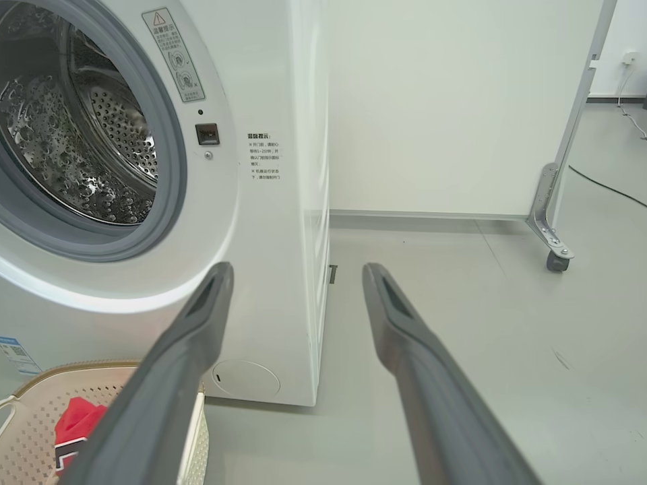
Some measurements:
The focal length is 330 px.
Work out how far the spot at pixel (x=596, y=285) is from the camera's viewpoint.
84.8 centimeters
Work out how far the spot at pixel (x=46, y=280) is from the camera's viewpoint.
42.8 centimeters
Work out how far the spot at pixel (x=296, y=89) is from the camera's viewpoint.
28.4 centimeters
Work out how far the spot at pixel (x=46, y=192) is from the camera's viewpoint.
45.0 centimeters
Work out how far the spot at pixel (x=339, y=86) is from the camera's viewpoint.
83.3 centimeters
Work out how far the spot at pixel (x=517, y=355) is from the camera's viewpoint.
66.1 centimeters
